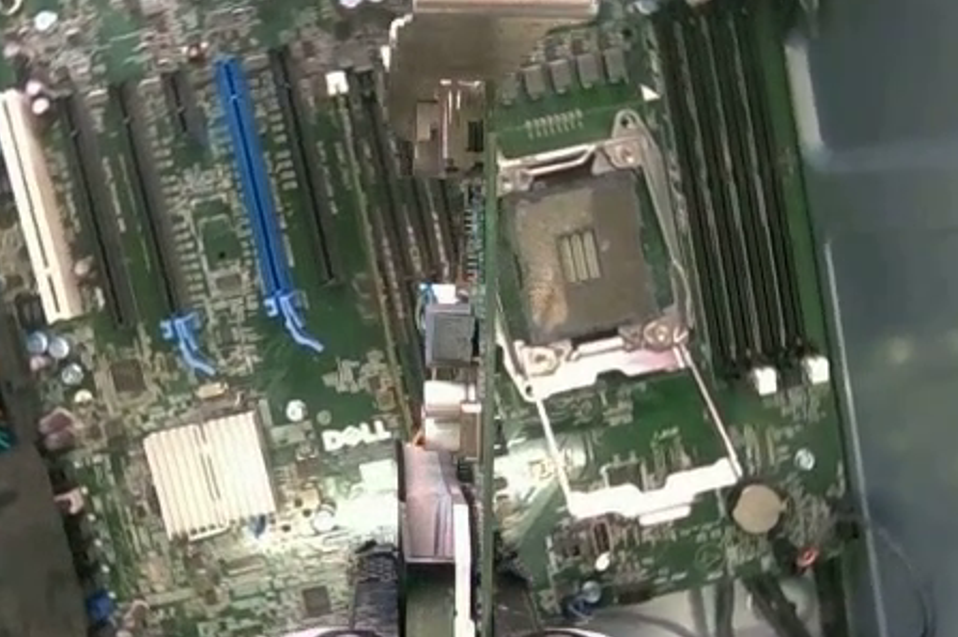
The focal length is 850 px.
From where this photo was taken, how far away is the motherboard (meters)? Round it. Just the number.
0.32

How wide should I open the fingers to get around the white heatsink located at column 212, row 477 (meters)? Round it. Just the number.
0.05

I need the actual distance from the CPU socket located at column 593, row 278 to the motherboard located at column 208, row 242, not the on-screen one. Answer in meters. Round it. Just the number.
0.15

